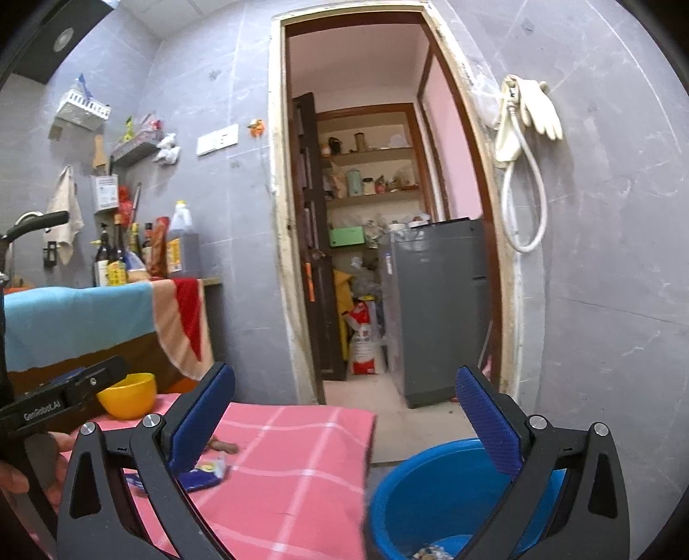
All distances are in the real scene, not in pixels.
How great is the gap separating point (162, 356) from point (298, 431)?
1.363 ft

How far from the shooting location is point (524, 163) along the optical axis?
26.05 inches

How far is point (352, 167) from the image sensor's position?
6.760 ft

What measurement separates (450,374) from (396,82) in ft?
7.475

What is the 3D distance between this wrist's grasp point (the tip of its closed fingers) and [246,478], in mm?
242

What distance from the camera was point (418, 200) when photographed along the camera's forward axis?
202.1 cm

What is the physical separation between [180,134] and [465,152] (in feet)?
4.614

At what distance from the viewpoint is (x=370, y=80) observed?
1749mm

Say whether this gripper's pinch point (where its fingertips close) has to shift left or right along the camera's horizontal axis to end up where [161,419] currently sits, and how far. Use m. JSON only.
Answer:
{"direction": "left", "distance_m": 0.059}

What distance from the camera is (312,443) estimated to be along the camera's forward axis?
298 millimetres

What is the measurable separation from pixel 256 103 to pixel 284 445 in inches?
39.93

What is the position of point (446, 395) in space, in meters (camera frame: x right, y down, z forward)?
(0.513, 0.530, 1.152)

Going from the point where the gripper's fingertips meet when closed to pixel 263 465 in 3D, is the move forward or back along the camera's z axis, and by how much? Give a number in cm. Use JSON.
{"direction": "forward", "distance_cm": 13.4}

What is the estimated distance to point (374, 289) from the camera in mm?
1712

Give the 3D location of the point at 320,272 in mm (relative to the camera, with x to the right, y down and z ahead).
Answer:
(-130, -91, 1603)

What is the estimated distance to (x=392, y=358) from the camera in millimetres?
1437

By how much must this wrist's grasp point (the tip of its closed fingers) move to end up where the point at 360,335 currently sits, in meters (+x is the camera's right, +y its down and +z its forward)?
(0.115, 0.272, 1.548)

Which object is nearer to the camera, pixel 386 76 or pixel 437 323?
pixel 437 323

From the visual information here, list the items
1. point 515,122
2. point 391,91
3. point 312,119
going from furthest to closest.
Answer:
point 391,91, point 312,119, point 515,122

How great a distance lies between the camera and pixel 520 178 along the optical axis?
26.51 inches

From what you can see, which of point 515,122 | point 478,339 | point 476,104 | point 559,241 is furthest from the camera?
point 478,339

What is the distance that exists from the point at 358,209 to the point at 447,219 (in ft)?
2.317

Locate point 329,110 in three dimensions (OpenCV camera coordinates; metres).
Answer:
(-0.110, -1.509, 1.896)

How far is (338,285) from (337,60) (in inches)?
67.65

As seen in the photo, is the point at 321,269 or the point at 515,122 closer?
the point at 515,122

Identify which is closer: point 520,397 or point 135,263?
point 135,263

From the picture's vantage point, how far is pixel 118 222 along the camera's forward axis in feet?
2.101
